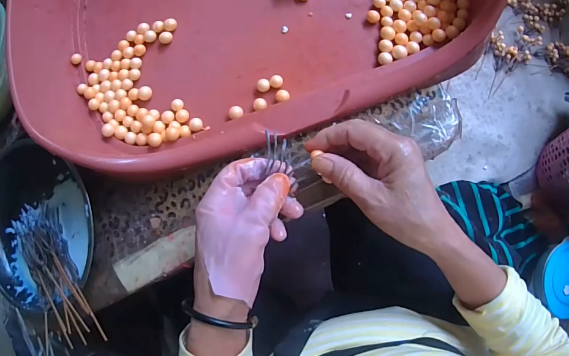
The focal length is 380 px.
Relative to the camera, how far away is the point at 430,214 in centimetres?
26.9

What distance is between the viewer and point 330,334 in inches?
12.95

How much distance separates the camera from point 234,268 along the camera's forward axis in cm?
26.5

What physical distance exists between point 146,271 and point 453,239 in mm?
300

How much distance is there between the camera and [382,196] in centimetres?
27.5

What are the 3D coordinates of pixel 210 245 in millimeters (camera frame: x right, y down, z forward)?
(-56, 50, 276)

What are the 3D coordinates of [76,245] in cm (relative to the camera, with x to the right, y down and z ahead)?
(-24.0, 7.1, 38.3)

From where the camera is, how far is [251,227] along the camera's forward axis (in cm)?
27.7

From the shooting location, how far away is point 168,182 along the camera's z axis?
37.3cm

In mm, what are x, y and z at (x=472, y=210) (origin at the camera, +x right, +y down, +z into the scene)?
(365, 50, 665)

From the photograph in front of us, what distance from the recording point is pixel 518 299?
278mm

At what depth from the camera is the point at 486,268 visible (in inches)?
10.86

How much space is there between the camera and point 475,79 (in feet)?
2.594
